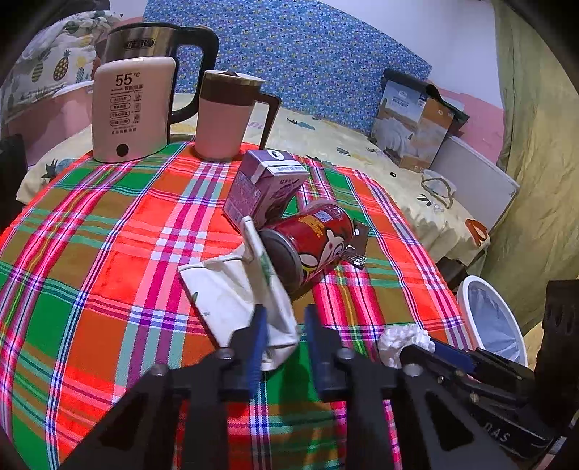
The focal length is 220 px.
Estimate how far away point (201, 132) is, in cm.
27.1
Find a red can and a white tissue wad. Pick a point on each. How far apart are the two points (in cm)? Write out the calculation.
Red can: at (304, 242), depth ≈ 14.9 cm
White tissue wad: at (226, 286), depth ≈ 14.4 cm
Gap in the image plane ≈ 6.0 cm
Depth gap = 14.9 − 14.4 = 0.5 cm
Distance = √(gap in the image plane² + depth gap²) = √(6.0² + 0.5²) = 6.0 cm
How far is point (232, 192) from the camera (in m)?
0.191
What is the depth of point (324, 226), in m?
0.166
